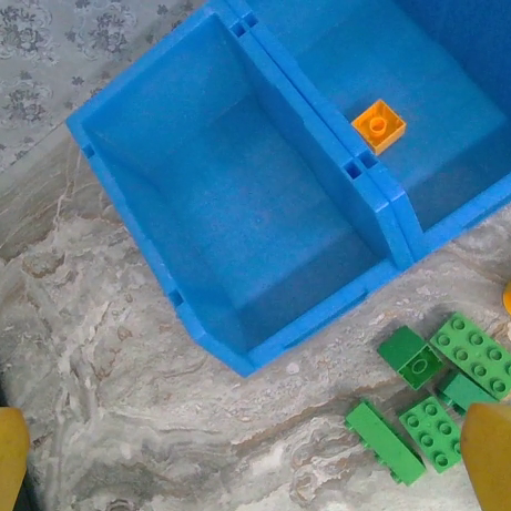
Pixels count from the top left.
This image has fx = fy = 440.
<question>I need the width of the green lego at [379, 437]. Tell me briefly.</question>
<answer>0.022m</answer>
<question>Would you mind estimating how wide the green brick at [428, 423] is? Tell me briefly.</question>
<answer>Around 0.030m, I'd say.</answer>
